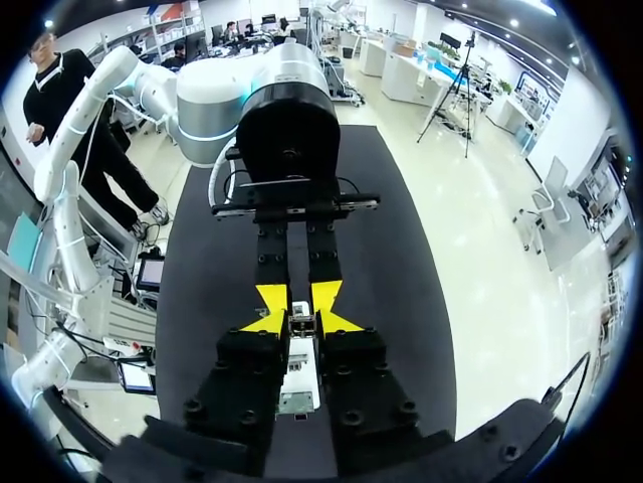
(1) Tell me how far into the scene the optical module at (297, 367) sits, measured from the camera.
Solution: 23.3 cm.
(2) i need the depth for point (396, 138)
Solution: 193.7 cm.
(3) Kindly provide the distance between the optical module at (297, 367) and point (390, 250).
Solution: 34.3 cm.
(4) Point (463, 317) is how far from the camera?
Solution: 105.7 cm.
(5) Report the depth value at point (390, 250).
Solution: 47.3 cm.
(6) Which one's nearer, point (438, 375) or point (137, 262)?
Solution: Point (438, 375).
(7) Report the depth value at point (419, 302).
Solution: 40.8 cm.
